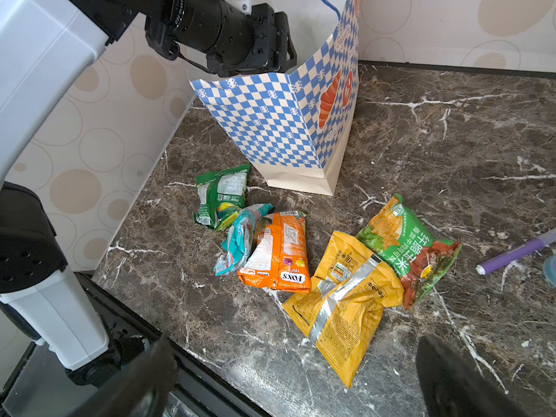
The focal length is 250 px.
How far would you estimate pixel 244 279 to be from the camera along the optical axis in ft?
1.51

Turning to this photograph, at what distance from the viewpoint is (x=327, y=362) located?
413 millimetres

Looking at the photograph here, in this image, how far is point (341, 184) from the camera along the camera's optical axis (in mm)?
516

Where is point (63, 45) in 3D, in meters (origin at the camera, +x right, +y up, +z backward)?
(-0.158, 0.112, -0.199)

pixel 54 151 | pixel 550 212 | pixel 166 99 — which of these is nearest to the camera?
pixel 550 212

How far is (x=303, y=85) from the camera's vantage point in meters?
0.30

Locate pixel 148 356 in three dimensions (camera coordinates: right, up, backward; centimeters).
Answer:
(-4.2, -4.5, -8.5)

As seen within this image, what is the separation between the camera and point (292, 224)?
18.79 inches

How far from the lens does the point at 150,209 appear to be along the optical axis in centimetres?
68.4

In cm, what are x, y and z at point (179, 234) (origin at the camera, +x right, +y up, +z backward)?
(-23.2, -5.7, -62.0)

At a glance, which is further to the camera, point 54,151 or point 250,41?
point 54,151

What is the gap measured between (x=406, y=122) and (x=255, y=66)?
352 millimetres

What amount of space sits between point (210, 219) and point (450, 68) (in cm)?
59.4

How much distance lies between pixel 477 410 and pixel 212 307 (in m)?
0.52

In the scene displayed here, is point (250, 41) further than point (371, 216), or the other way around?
point (371, 216)

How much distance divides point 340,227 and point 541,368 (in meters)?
0.33

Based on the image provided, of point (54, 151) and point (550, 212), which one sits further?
point (54, 151)

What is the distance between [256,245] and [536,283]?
0.43 meters

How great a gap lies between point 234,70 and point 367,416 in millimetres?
501

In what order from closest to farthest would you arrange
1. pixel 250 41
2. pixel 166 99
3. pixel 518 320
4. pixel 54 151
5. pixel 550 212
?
1. pixel 250 41
2. pixel 518 320
3. pixel 550 212
4. pixel 54 151
5. pixel 166 99

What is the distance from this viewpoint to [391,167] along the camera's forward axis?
19.27 inches

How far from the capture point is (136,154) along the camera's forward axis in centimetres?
75.2

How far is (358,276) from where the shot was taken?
1.263 feet
